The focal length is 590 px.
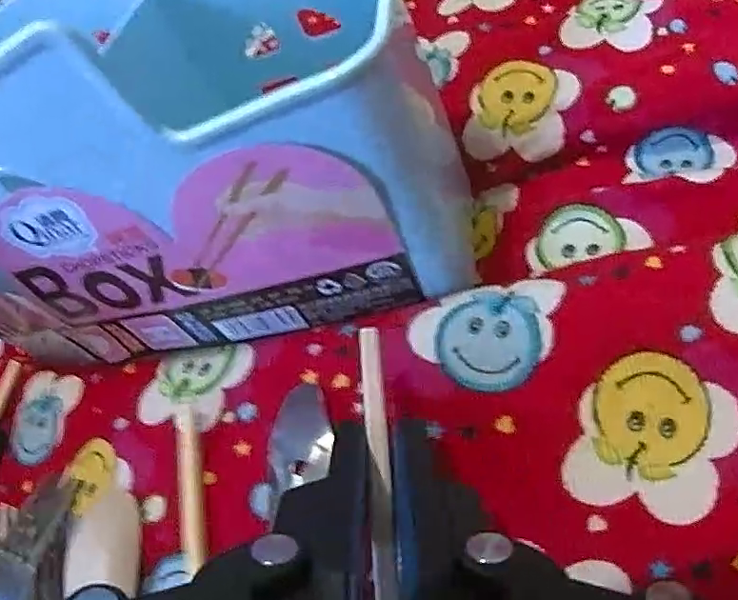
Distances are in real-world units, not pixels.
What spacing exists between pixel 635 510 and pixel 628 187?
0.10 m

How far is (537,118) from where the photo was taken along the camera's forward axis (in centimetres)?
17.2

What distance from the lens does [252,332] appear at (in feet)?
0.56

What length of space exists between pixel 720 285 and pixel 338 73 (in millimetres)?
97

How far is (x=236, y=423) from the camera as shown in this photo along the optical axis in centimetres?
15.5

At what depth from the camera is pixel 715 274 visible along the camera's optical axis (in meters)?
0.12

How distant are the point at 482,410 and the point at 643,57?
4.96 inches

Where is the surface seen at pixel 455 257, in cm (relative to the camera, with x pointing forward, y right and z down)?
(15.5, 2.3, -1.1)

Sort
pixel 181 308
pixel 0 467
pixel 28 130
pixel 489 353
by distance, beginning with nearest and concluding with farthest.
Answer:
pixel 28 130, pixel 489 353, pixel 181 308, pixel 0 467

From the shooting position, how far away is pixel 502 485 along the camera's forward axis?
0.12 metres

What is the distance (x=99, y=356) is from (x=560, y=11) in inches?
8.19

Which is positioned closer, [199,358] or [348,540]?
[348,540]

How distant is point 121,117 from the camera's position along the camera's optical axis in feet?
0.34

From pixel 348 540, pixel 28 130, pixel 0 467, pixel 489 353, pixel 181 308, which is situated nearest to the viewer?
pixel 348 540

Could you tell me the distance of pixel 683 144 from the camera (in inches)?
6.29

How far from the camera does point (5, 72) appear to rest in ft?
0.30

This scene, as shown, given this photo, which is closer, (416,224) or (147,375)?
(416,224)

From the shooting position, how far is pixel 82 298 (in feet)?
0.52

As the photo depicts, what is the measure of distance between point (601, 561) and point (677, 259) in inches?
2.85

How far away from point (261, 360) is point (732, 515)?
0.13m

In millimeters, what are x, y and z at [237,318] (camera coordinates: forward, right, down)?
(165, -38, 5)

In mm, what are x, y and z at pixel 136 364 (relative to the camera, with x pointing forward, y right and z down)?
(186, -78, 22)

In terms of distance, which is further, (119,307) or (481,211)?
(481,211)
